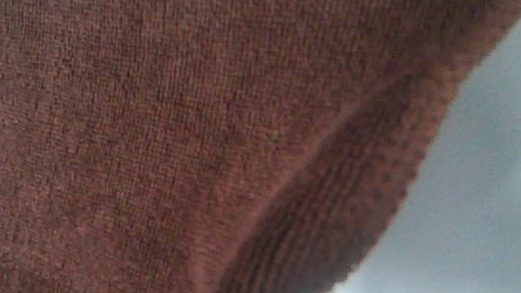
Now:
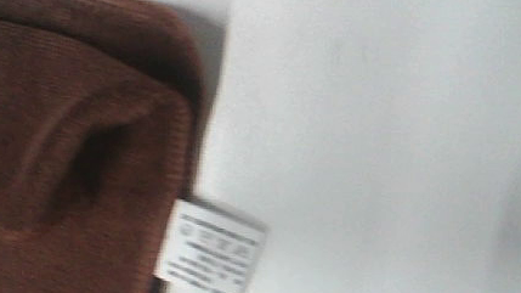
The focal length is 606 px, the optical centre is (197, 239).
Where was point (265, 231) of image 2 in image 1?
out of view
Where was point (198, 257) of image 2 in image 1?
out of view
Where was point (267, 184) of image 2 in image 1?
out of view
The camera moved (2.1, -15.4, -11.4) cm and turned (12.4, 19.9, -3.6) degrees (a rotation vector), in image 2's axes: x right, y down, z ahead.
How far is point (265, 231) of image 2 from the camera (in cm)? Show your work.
In image 1: out of view, so can't triangulate
Estimated depth ≈ 18.1 cm
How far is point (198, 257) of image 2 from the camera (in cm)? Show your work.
In image 1: out of view, so can't triangulate
Estimated depth ≈ 18.9 cm
